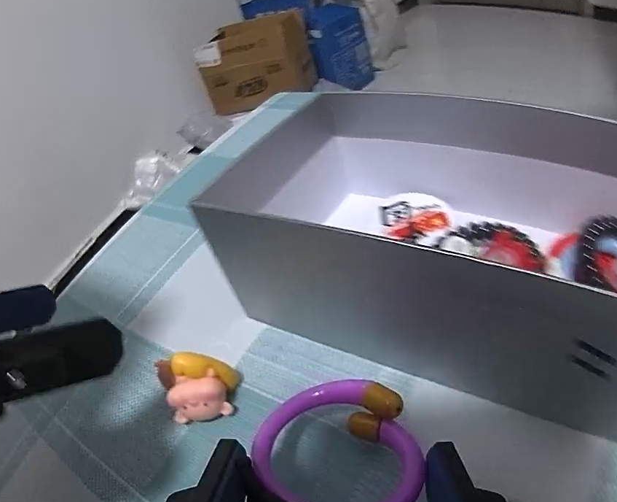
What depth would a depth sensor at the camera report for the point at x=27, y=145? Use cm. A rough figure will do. The depth is 84 centimetres.
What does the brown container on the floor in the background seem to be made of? It seems to be made of cardboard.
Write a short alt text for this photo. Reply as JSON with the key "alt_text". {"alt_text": "A gripper at a purple ring with brownish-gold ends, beside a small pink and yellow figurine and a grey bin on a checked cloth."}
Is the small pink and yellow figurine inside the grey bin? No, it's on the cloth.
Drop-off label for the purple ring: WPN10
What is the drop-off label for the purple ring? WPN10
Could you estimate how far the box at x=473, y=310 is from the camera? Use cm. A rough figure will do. 11 centimetres.
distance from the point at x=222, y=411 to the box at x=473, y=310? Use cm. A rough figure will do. ~10 centimetres
